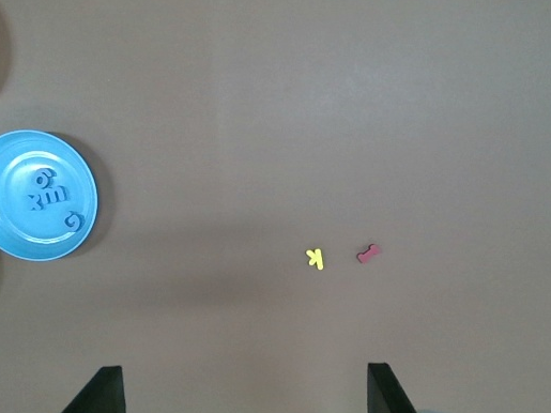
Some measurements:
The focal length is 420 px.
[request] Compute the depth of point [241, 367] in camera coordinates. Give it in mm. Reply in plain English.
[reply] The camera is separated from point [241, 367] by 675 mm.
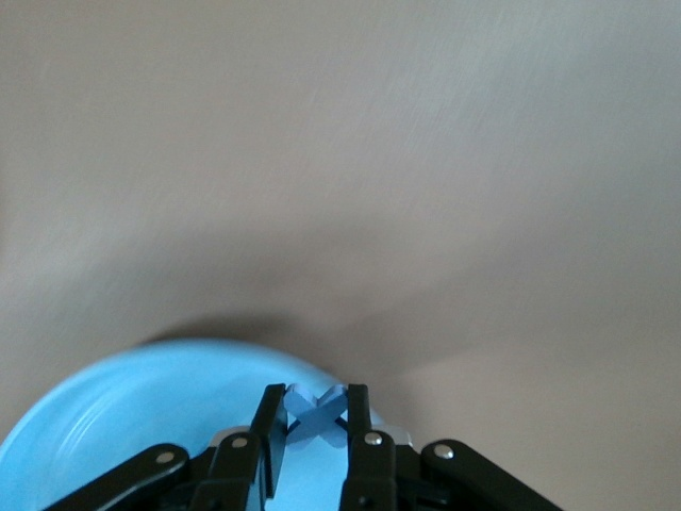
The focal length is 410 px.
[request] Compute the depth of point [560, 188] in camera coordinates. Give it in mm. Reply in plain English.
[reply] The camera is separated from point [560, 188] by 189 mm.
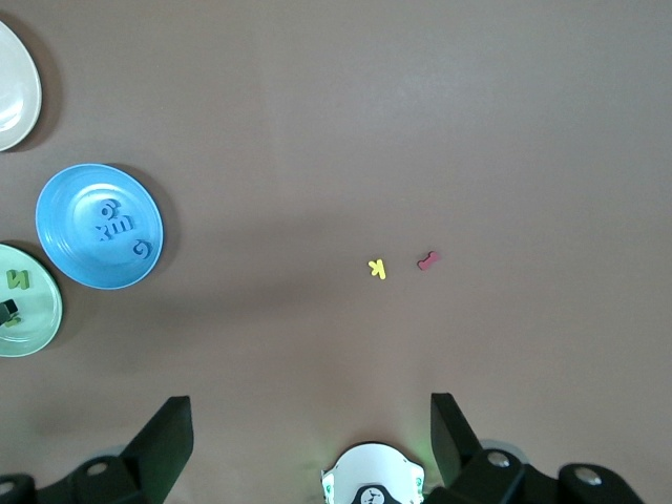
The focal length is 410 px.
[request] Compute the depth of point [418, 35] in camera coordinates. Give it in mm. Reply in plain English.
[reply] The camera is separated from point [418, 35] by 570 mm.
